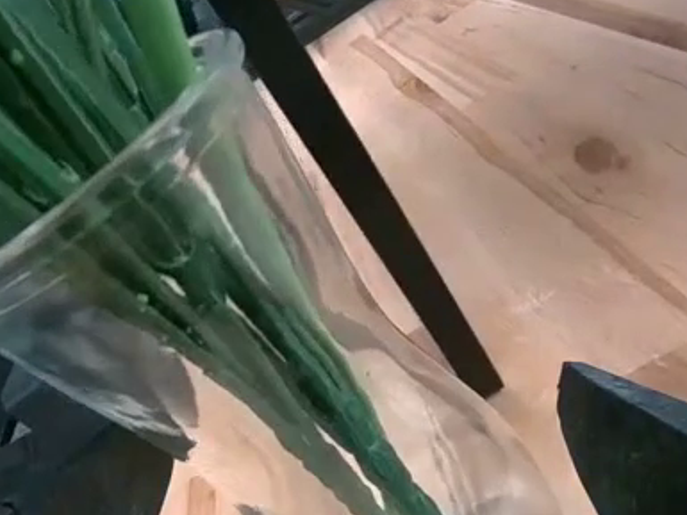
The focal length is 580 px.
* **gripper tip distance to the vase near <177, 300> (inches):** 1.9
